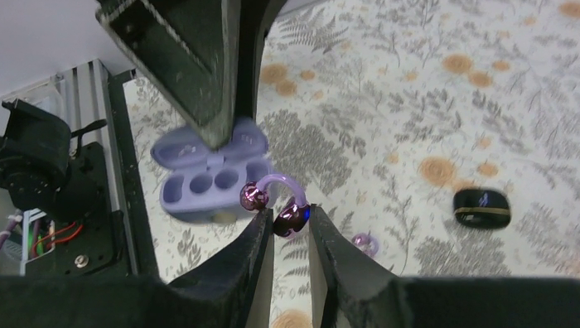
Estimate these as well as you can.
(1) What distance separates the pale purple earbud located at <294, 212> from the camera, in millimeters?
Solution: 137mm
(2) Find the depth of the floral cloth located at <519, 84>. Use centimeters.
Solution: 46.0cm
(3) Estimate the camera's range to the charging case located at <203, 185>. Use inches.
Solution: 7.6in
